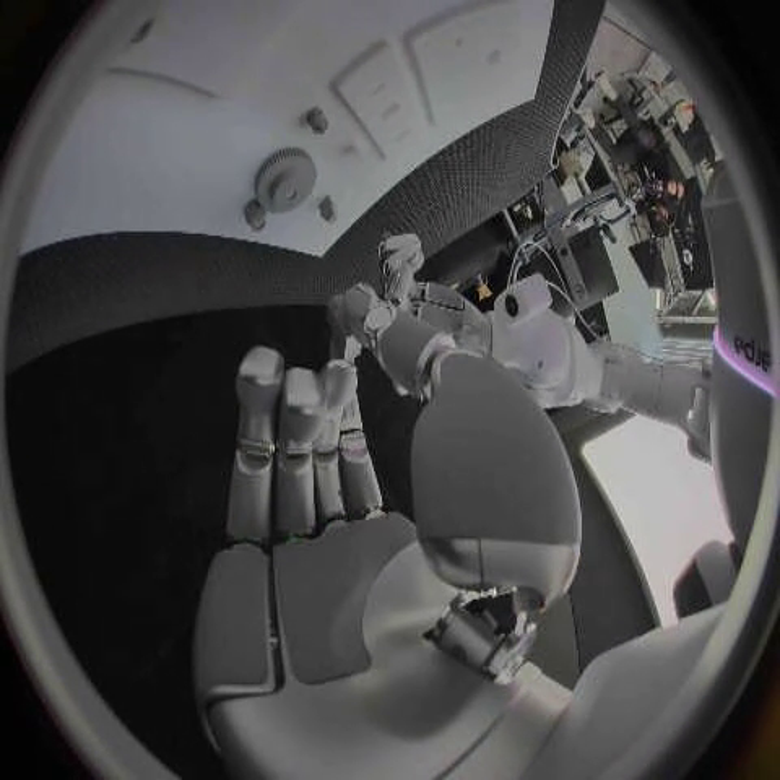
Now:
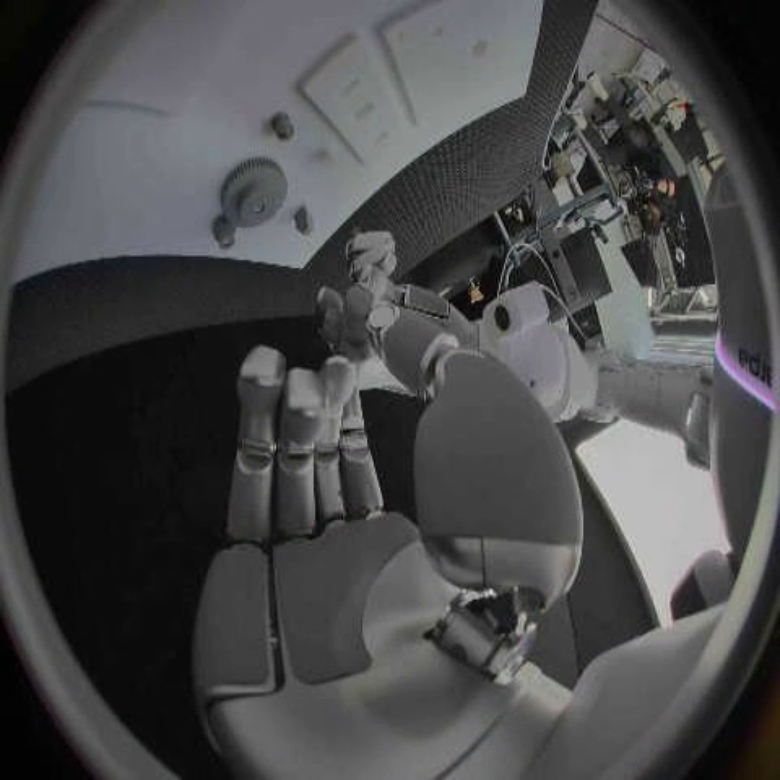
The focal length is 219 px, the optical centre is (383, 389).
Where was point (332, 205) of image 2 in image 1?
[354, 196]
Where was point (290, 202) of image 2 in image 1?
[317, 191]
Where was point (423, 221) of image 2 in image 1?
[436, 215]
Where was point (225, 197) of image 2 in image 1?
[259, 183]
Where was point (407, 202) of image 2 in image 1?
[422, 196]
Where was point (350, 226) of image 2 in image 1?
[368, 217]
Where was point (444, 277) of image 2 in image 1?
[454, 271]
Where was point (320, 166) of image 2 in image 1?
[347, 159]
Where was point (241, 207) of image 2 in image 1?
[273, 192]
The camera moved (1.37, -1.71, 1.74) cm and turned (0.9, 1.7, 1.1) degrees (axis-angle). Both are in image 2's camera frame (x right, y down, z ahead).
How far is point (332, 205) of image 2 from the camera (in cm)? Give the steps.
In image 1: (354, 196)
Lens distortion: too large to triangulate
Estimated depth ≈ 23.1 cm
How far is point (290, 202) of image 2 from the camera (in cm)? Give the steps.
In image 1: (317, 191)
Lens distortion: too large to triangulate
Estimated depth ≈ 18.7 cm
